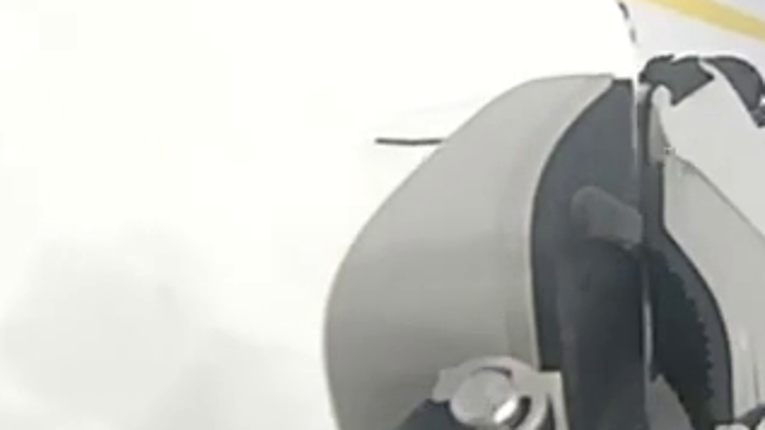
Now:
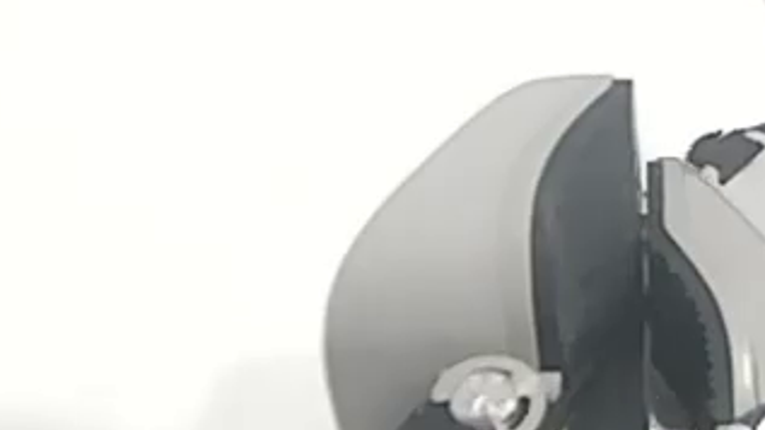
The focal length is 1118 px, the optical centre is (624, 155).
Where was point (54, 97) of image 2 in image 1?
out of view
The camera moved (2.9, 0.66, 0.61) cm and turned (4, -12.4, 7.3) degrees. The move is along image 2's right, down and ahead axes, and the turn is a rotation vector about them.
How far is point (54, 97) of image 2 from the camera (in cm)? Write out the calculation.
Same point in image 1: out of view, so can't triangulate
Depth ≈ 26.9 cm
